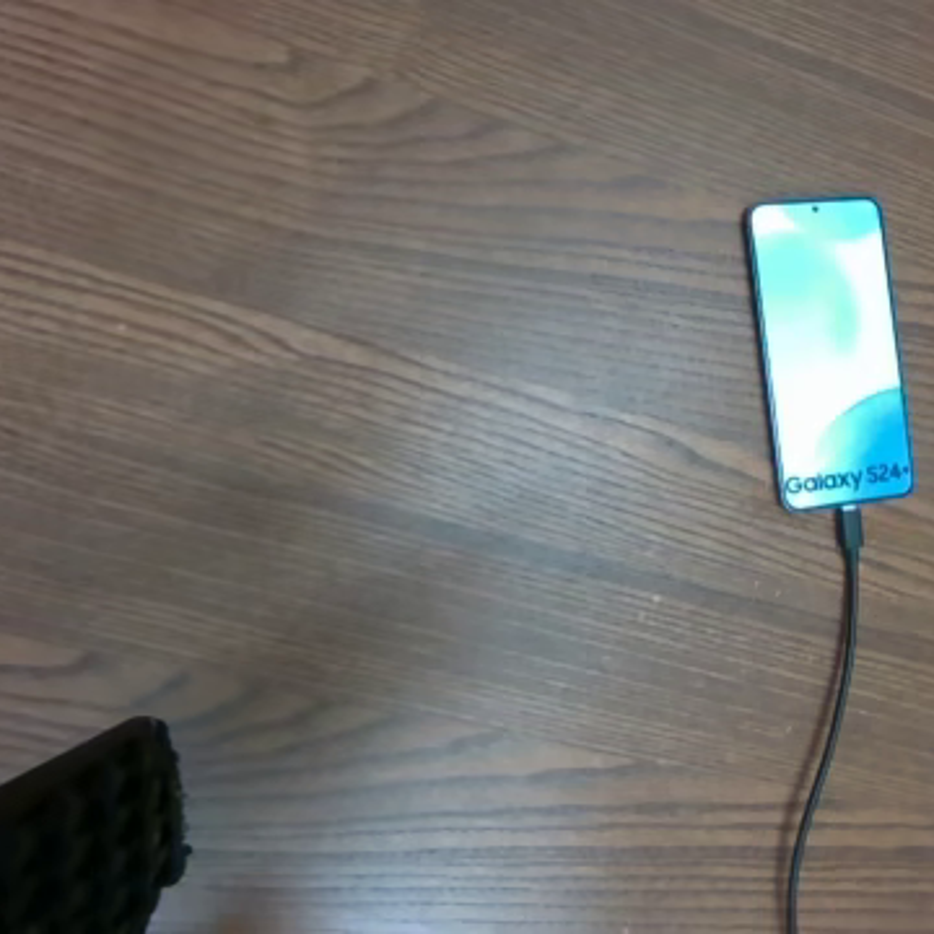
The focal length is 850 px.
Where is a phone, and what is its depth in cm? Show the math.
Position in the image: (813, 234)
Edges: (811, 199), (850, 505)
Span in the image = √((850 − 811)² + (505 − 199)²) = 308 px
Actual span ≈ 15.7 cm
Depth = focal length × actual span / span in the image = 850 × 15.7 / 308 = 43.3 cm
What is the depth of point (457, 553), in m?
0.40
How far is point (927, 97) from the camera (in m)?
0.46
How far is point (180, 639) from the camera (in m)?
0.37
